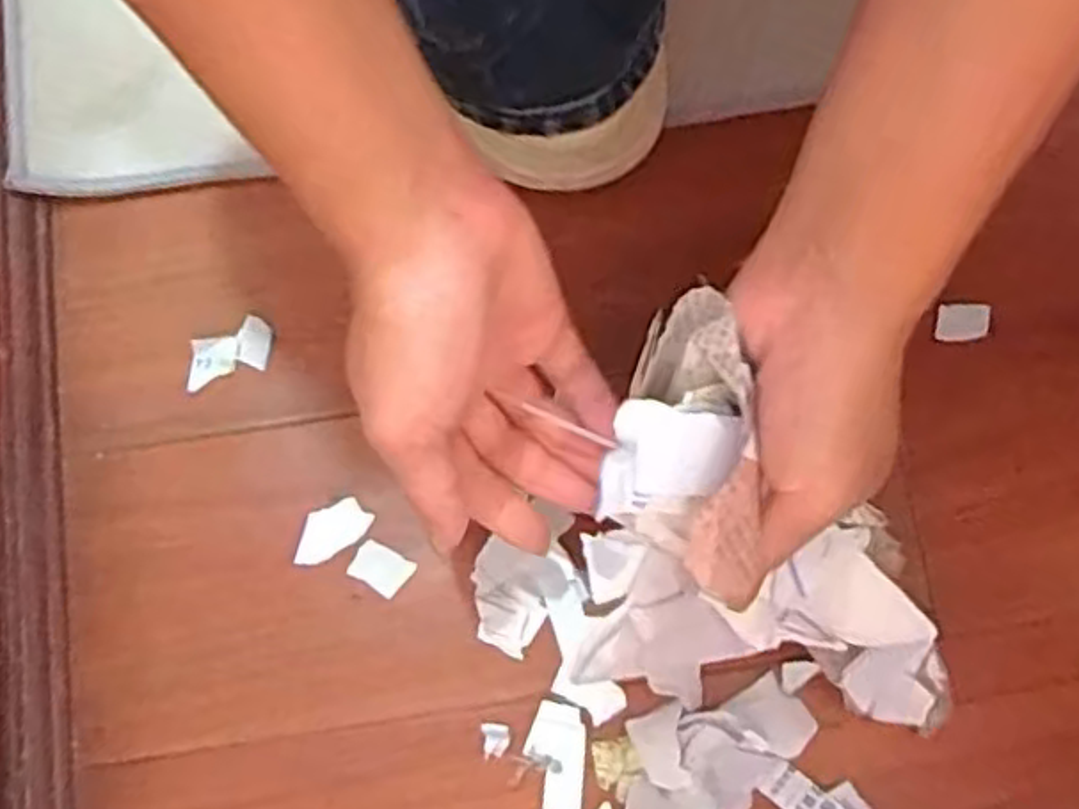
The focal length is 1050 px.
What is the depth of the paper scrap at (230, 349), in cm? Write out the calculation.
Opposite edges: (189, 364), (274, 336)
True size ≈ 3.9 cm
Apparent size = √((274 - 189)² + (364 - 336)²) = 89 px
Distance = focal length × true size / apparent size = 1050 × 3.9 / 89 = 46.0 cm
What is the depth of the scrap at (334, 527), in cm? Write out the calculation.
Opposite edges: (293, 561), (373, 514)
True size ≈ 3.9 cm
Apparent size = √((373 - 293)² + (561 - 514)²) = 93 px
Distance = focal length × true size / apparent size = 1050 × 3.9 / 93 = 44.0 cm
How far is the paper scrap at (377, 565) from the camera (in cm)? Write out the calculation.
Opposite edges: (354, 552), (406, 584)
True size ≈ 2.5 cm
Apparent size = √((406 - 354)² + (584 - 552)²) = 61 px
Distance = focal length × true size / apparent size = 1050 × 2.5 / 61 = 43.0 cm
